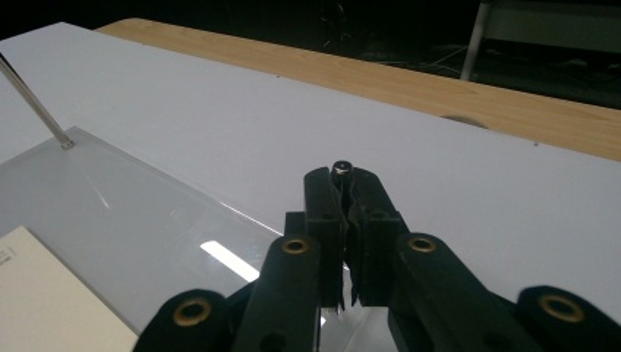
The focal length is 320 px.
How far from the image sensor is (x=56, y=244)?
16.5 centimetres

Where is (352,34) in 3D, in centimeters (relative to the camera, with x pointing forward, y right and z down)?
(166.1, 22.2, -73.8)

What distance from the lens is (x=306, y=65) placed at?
0.344 meters

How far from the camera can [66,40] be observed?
15.57 inches

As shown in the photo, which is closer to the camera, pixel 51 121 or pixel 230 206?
pixel 230 206

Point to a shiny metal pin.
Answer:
(341,169)

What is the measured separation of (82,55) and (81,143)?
0.192m

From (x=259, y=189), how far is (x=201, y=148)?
0.061m

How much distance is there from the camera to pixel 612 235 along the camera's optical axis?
5.77 inches

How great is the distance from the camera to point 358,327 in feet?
0.391

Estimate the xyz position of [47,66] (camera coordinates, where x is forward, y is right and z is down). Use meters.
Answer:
(0.339, -0.281, -0.117)

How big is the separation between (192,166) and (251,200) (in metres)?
0.053

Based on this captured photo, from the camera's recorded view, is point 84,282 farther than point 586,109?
No

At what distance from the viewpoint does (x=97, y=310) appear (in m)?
0.137

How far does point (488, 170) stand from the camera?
0.598 ft

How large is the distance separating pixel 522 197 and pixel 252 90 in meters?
0.208

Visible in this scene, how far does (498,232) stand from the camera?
152mm

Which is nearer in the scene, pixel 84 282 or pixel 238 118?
pixel 84 282
